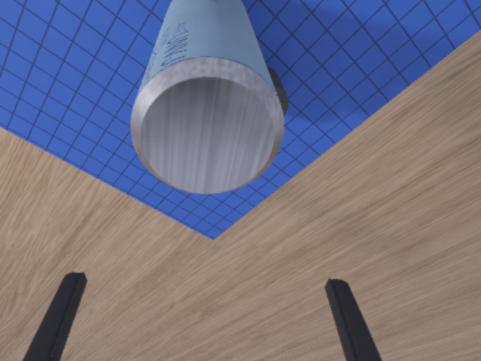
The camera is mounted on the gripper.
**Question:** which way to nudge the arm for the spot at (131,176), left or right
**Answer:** left

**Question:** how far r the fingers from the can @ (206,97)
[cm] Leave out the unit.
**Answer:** 7.0

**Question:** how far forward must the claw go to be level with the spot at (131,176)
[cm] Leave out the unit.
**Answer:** 15.4

